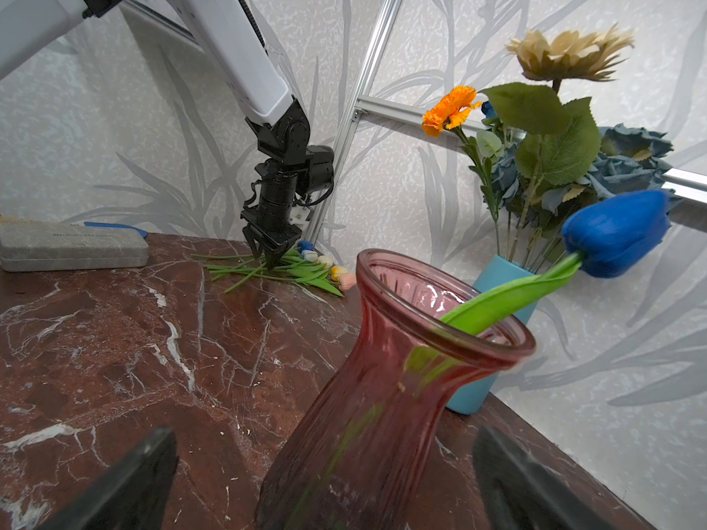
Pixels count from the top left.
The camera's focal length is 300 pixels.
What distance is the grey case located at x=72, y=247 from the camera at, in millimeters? The grey case located at x=72, y=247 sits about 365mm away.
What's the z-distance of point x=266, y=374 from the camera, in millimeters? Depth: 369mm.
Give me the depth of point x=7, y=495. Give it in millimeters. I'd estimate 173mm.
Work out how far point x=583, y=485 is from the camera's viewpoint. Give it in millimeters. Depth: 452mm.
